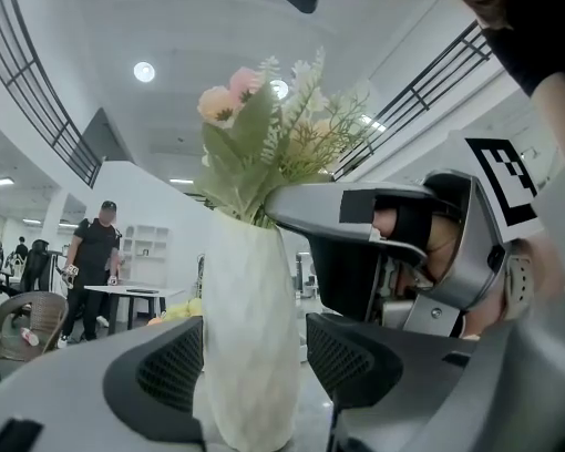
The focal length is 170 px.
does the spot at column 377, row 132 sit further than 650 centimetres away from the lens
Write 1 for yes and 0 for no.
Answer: 0
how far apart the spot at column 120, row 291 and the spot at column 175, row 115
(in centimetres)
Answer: about 474 centimetres
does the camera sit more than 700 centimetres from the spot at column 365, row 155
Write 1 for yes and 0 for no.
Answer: 0
